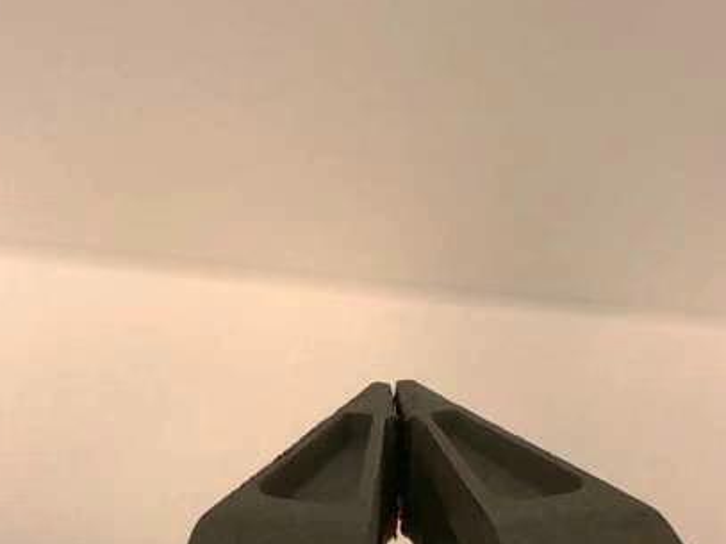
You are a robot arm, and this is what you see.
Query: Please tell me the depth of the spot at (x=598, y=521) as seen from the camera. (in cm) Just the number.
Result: 8.1
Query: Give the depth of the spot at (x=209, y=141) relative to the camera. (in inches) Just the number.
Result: 21.3
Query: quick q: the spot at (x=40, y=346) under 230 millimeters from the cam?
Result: No
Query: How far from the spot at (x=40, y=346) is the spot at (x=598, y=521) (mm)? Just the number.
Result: 553
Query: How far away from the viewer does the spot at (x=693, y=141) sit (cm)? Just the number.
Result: 50.7
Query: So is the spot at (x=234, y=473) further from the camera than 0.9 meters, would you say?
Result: No
